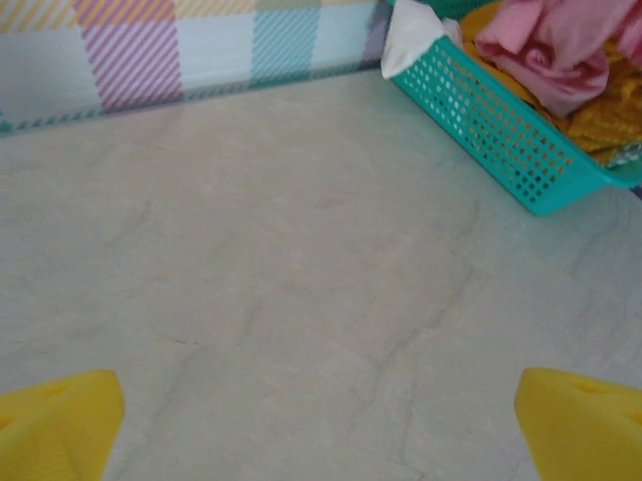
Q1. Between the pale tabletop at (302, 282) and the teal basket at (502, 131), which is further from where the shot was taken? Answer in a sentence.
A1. The teal basket is deeper.

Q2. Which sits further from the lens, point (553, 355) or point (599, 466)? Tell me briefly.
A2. Farther: point (553, 355)

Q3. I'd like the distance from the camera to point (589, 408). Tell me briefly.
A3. About 70 millimetres from the camera.

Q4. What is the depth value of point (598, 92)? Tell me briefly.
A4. Estimated at 448 millimetres.

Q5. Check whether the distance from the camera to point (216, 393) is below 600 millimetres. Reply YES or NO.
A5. YES.

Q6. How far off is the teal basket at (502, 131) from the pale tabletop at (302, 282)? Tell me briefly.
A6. 280 millimetres or so.

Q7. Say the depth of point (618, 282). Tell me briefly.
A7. Around 424 millimetres.

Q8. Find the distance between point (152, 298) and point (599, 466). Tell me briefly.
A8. Straight line: 298 millimetres.

